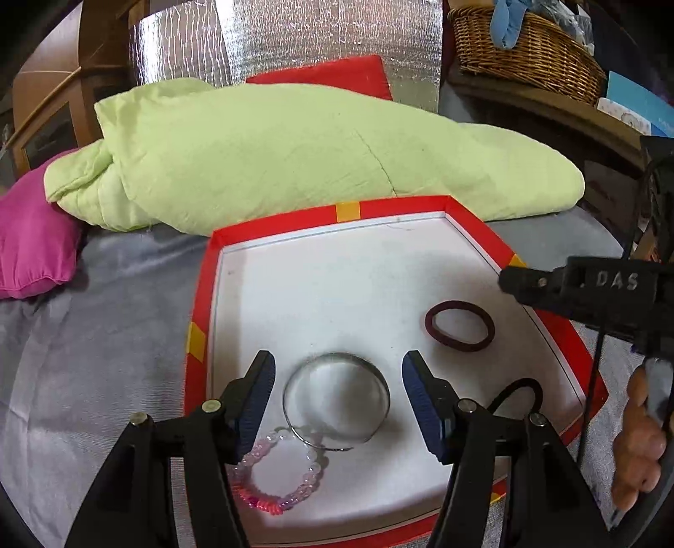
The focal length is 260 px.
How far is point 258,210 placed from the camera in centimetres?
24.3

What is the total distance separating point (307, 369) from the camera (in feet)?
0.533

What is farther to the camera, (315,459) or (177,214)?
(177,214)

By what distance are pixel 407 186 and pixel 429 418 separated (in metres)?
0.243

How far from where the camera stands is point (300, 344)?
177mm

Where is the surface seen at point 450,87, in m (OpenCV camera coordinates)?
(0.422, -0.748, 0.674)

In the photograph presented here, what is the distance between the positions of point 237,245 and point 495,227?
0.314 meters

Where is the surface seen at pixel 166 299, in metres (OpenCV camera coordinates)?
(-0.172, 0.011, 0.221)

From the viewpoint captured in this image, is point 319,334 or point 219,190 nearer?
point 319,334

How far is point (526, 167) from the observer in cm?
26.2

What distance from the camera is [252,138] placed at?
204mm

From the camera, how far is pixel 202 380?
14.9 centimetres

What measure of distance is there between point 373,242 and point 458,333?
0.400 ft

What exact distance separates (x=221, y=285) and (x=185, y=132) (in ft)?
0.524

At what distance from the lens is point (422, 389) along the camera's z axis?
0.291ft

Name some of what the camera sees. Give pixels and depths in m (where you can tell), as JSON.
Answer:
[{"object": "silver foil panel", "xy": [286, 38]}, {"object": "wicker basket", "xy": [526, 46]}, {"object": "long light-green pillow", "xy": [294, 155], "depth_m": 0.220}, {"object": "pink bead bracelet", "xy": [277, 476]}, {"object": "silver bangle", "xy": [337, 400]}, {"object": "red cushion", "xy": [329, 76], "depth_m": 0.558}]

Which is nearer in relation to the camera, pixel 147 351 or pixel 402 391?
pixel 402 391

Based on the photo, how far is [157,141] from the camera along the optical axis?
18.2cm
